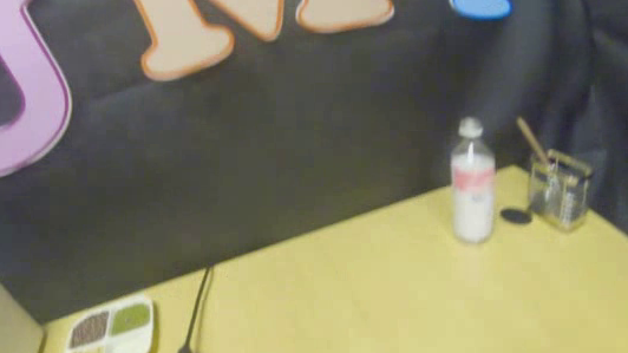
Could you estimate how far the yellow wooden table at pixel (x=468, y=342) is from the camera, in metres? 0.317 metres
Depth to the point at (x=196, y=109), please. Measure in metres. 0.436 metres
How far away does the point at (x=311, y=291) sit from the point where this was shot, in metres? 0.425 metres
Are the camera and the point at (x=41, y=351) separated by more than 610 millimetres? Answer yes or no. No
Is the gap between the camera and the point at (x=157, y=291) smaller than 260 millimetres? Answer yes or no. No
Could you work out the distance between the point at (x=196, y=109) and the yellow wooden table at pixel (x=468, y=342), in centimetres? 41.3 centimetres
